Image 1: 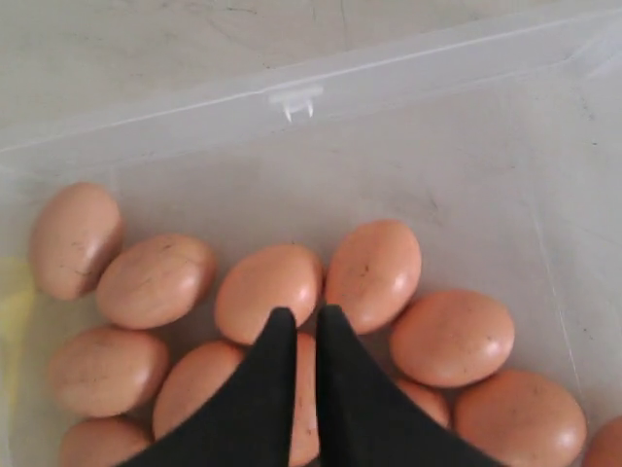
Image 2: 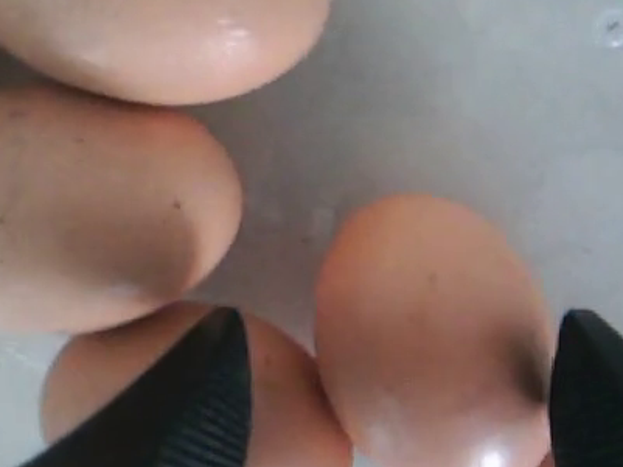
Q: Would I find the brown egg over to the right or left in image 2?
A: right
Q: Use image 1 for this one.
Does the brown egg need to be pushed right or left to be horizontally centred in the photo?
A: right
